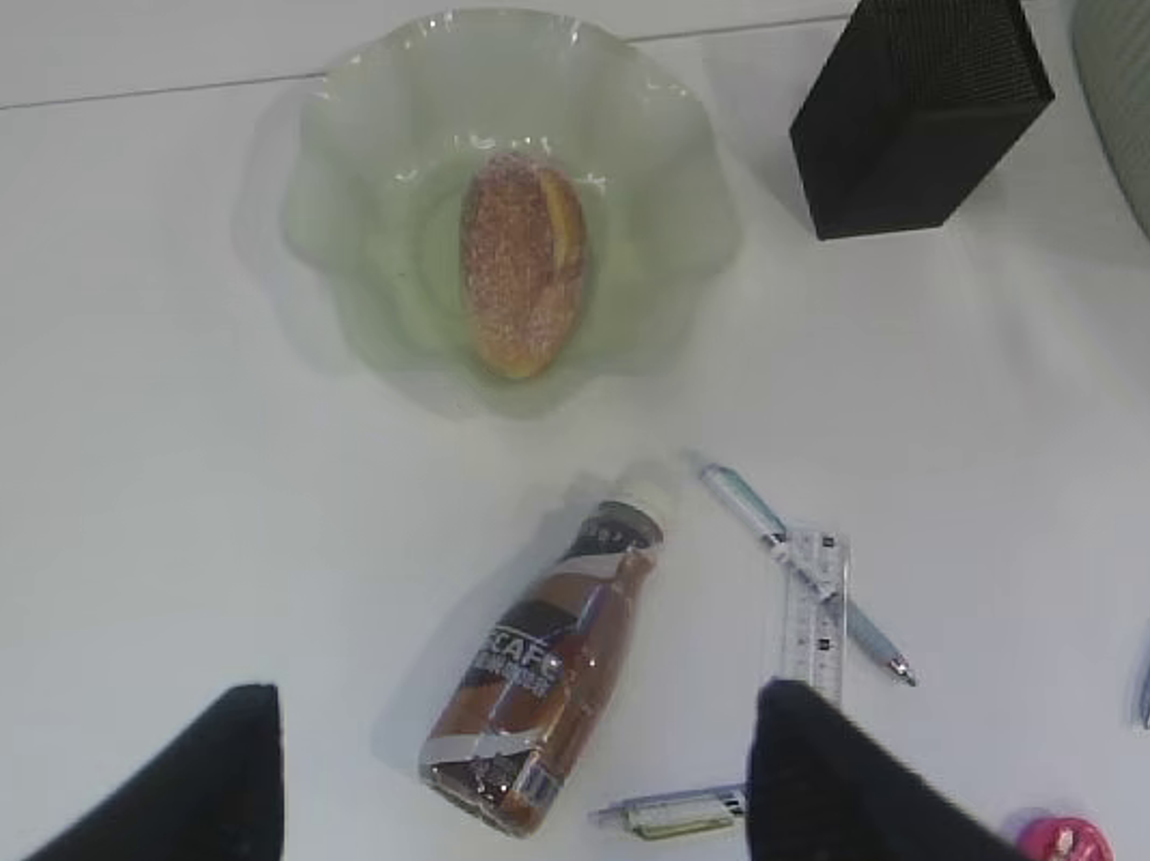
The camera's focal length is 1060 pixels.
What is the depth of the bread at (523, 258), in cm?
51.3
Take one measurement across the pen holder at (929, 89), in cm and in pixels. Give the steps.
True span ~ 13.3 cm
Edge pixels: (794, 124), (1053, 95)
Span in the image = sqrt((1053 - 794)**2 + (124 - 95)**2) = 261 px
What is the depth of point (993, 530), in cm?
52.9
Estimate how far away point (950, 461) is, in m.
0.54
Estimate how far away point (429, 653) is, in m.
0.49
